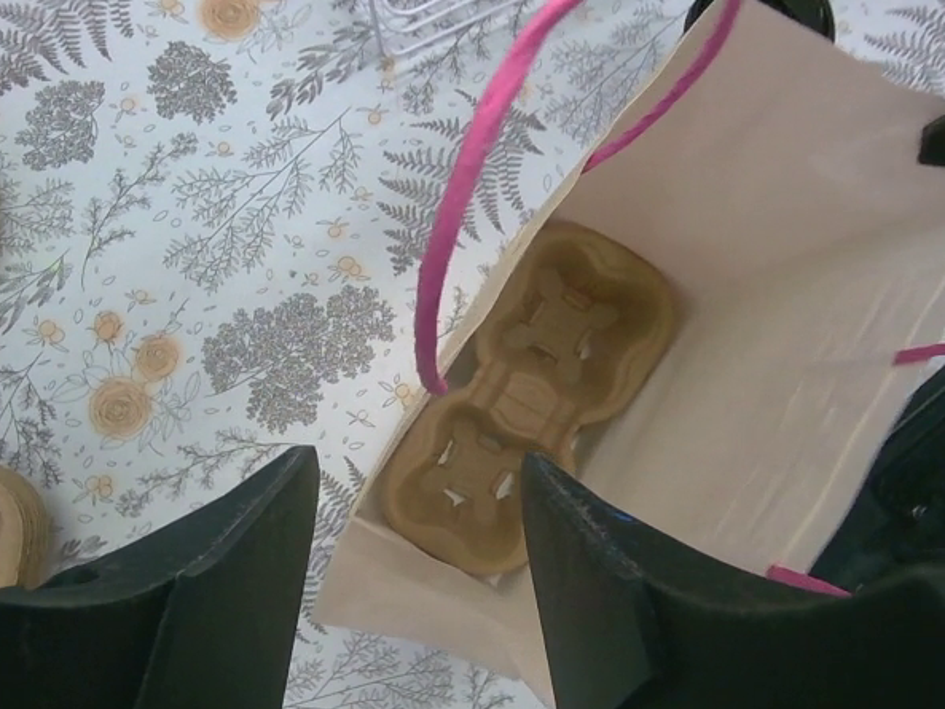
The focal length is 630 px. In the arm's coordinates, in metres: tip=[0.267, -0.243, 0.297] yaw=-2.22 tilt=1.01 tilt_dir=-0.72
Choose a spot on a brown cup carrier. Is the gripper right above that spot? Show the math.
Brown cup carrier: at (579, 327)
Spot straight below the gripper: (379, 468)
Offset right in the picture ~ 0.120 m
Offset up in the picture ~ 0.086 m
Picture right, in the arm's axes = (cos(yaw), sin(yaw)) = (cos(-2.22), sin(-2.22)) = (-0.605, -0.797)
Picture up, in the arm's axes = (-sin(yaw), cos(yaw)) = (0.797, -0.605)
Move = offset right * picture right + offset up * picture up = 0.120 * (-0.605, -0.797) + 0.086 * (0.797, -0.605) = (-0.004, -0.148) m
Goal = tip + move = (0.267, -0.243) + (-0.004, -0.148) = (0.263, -0.391) m
Length of the move = sqrt((-0.004)**2 + (-0.148)**2) = 0.148 m
Lined up (within 0.02 m)? 0.148 >= 0.02, so no
